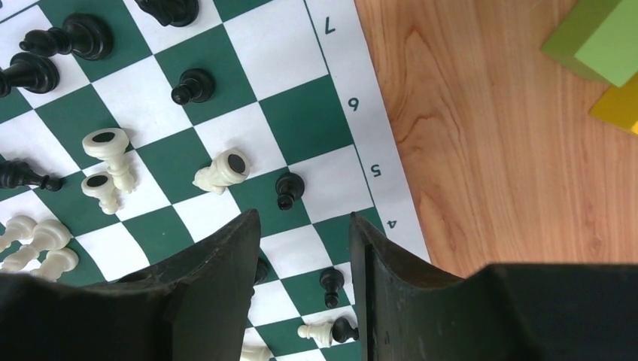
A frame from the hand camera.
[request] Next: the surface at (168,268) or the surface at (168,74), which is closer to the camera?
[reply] The surface at (168,268).
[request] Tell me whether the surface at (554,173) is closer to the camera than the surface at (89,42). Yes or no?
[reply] No.
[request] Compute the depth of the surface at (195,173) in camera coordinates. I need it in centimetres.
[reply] ~17.3 cm.
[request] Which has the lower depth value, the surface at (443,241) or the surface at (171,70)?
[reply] The surface at (171,70).
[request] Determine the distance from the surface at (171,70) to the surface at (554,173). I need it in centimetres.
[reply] ~20.1 cm.
